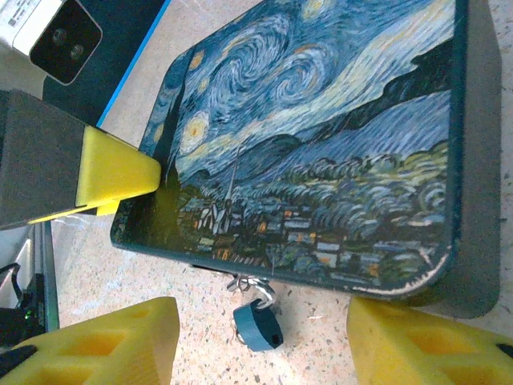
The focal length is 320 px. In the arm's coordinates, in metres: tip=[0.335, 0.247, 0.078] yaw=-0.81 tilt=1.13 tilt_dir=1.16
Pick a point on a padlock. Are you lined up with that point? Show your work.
Padlock: at (257, 327)
Spot straight below the gripper: (262, 312)
Gap right in the picture ≈ -0.044 m
Gap up in the picture ≈ 0.005 m (as if seen from straight overhead; perspective puts the point's pixel below the landing spot)
Picture right, in the arm's axes = (cos(yaw), sin(yaw)) = (cos(-0.81), sin(-0.81)) = (0.689, -0.724)
Picture up, in the arm's axes = (-sin(yaw), cos(yaw)) = (0.724, 0.689)
Move = gap right × picture right + gap up × picture up = -0.044 × (0.689, -0.724) + 0.005 × (0.724, 0.689) = (-0.027, 0.035) m
Goal = tip + move = (0.335, 0.247) + (-0.027, 0.035) = (0.308, 0.282) m
Distance to move = √((-0.027)² + 0.035²) = 0.044 m
Lined up (within 0.02 m)? 0.044 ≥ 0.02, so no
